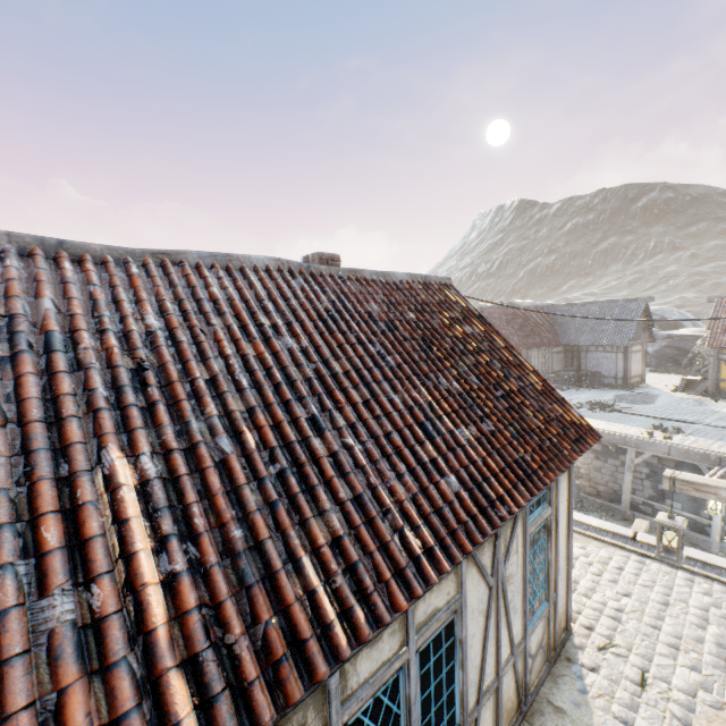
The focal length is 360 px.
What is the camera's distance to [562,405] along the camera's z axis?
21.1 feet

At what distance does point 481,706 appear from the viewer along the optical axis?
12.7ft

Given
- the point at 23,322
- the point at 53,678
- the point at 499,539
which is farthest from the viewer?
the point at 499,539

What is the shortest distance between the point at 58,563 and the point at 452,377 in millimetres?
4633

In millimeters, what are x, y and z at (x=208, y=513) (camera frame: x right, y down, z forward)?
(-1097, 1065, 2572)

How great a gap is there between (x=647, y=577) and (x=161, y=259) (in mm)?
9875

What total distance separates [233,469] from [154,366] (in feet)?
3.94

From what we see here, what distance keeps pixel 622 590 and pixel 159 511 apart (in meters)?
8.19

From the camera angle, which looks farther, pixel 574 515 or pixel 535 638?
pixel 574 515

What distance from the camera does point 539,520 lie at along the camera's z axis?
186 inches

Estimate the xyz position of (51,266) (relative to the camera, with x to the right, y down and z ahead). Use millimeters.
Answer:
(-2949, -918, 3438)

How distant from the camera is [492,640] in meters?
4.02

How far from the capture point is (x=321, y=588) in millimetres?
2553

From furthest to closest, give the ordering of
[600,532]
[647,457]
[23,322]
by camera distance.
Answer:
[647,457]
[600,532]
[23,322]

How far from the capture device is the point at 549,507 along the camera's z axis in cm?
496

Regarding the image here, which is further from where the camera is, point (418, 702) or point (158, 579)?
point (418, 702)

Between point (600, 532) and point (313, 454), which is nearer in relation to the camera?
point (313, 454)

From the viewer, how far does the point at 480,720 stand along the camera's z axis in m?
3.91

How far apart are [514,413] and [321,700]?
4218 mm

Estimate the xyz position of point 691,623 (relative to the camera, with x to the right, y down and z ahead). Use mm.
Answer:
(5386, 4270, 5953)

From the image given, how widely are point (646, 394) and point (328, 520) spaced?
2681 centimetres

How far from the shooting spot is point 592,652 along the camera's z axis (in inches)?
217

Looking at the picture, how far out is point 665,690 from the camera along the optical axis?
492 cm
